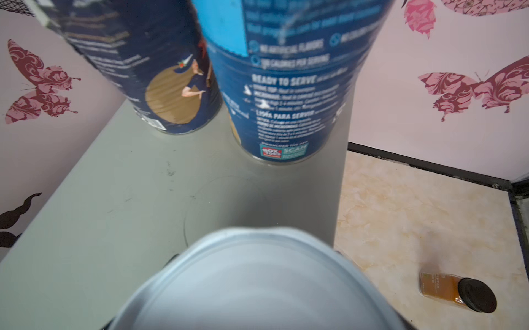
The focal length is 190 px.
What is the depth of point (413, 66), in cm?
35.8
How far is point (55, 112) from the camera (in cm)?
51.2
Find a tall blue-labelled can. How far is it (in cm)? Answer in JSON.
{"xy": [289, 49], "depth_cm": 6.1}
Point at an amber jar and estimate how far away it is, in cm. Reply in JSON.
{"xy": [463, 291], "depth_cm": 30.0}
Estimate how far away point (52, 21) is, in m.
0.084
